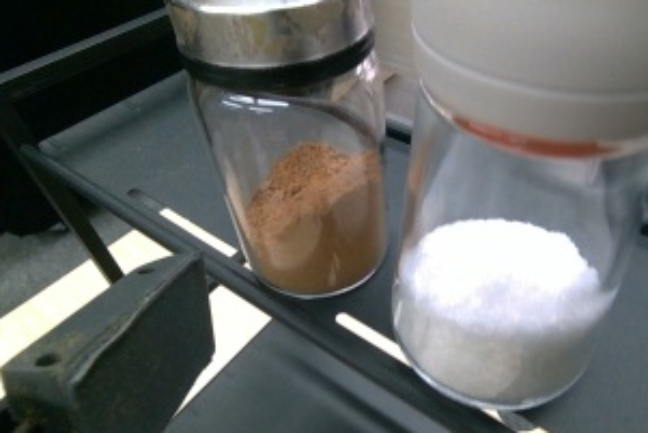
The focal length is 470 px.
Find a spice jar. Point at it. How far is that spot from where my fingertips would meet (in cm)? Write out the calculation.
Where the fingertips would meet: pixel (428, 264), depth ≈ 11.2 cm
Spice jar: pixel (272, 35), depth ≈ 11.7 cm
Forward = object depth - fingertip depth = 11.7 - 11.2 = 0.5 cm
Right of the fingertips ≈ -3.9 cm
Down from the fingertips ≈ -5.7 cm
Total distance = √(forward² + right² + down²) = √(0.5² + (-3.9)² + (-5.7)²) = 6.9 cm
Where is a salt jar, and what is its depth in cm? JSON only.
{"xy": [565, 74], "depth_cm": 7.9}
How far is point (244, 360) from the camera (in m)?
0.48
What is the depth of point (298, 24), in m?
0.12
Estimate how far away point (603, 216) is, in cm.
10.4
